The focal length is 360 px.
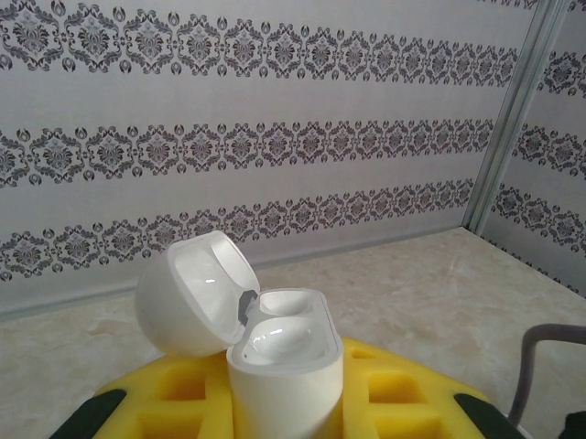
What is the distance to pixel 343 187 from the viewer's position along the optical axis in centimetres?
66.1

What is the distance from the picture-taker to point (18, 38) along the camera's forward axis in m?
0.379

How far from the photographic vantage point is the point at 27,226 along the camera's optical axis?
18.25 inches

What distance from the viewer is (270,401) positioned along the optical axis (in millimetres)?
61

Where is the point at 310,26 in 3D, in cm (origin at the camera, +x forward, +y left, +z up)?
(50.4, -3.4, 27.6)

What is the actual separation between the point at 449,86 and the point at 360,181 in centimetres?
23.9

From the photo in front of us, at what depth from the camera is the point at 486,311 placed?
56.1cm

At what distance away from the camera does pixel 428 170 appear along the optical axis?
2.422 ft

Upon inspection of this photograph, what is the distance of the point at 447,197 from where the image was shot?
80.2 centimetres

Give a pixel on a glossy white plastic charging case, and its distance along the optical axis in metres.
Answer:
[284, 365], 0.063 metres

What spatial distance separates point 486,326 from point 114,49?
0.626m

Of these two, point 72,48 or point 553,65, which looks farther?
point 553,65

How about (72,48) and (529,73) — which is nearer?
(72,48)

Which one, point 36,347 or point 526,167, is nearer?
point 36,347

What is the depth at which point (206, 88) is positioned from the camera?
0.482m

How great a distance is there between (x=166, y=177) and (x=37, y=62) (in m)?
0.195

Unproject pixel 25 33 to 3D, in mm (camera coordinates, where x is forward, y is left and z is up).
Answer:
(379, 278, 201)

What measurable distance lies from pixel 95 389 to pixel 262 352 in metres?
0.411
